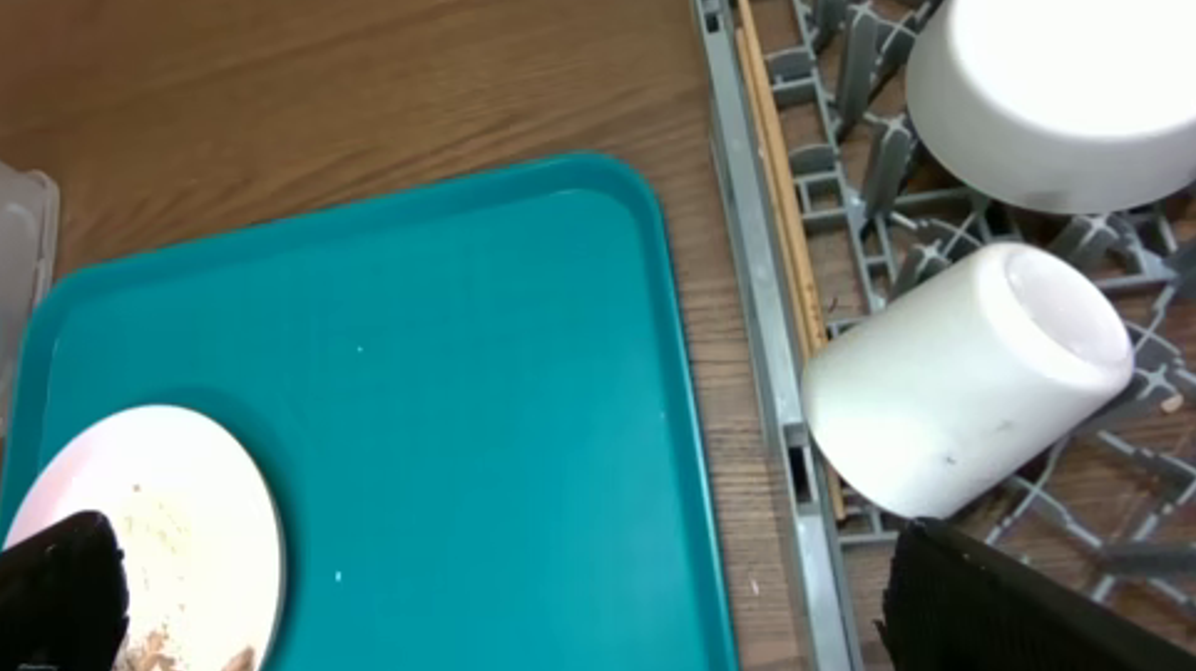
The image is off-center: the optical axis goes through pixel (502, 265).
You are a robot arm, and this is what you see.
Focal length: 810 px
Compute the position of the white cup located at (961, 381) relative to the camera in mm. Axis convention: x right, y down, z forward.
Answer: (144, 36, 251)
